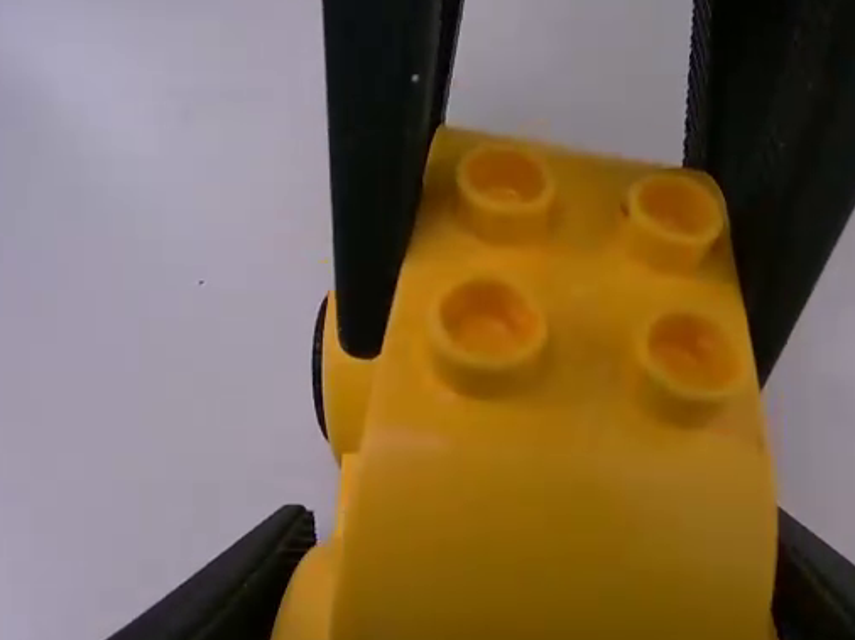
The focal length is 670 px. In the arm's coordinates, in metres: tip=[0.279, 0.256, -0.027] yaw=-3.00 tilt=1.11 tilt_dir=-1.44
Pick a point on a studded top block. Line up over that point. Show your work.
Studded top block: pixel (560, 394)
Going straight down, the gripper lands at: (524, 540)
Offset right in the image ≈ 0.001 m
Offset up in the image ≈ -0.004 m
Image right, in the arm's axes = (cos(yaw), sin(yaw)) = (cos(-3.00), sin(-3.00)) = (-0.990, -0.141)
Image up, in the arm's axes = (-sin(yaw), cos(yaw)) = (0.141, -0.990)
Move = offset right × image right + offset up × image up = 0.001 × (-0.990, -0.141) + (-0.004) × (0.141, -0.990) = (-0.002, 0.004) m
Target = tip + move = (0.279, 0.256) + (-0.002, 0.004) = (0.277, 0.260) m
Length of the move = √((-0.002)² + 0.004²) = 0.004 m
Lined up already (within 0.02 m)? 0.004 < 0.02, so yes
